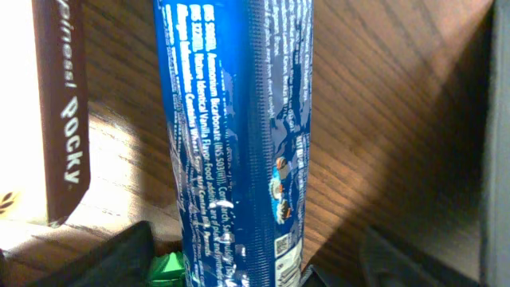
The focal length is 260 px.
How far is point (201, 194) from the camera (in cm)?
7.1
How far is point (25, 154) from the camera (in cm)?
4.5
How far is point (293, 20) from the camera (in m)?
0.070
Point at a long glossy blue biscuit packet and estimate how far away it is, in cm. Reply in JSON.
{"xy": [236, 43], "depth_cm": 6.1}
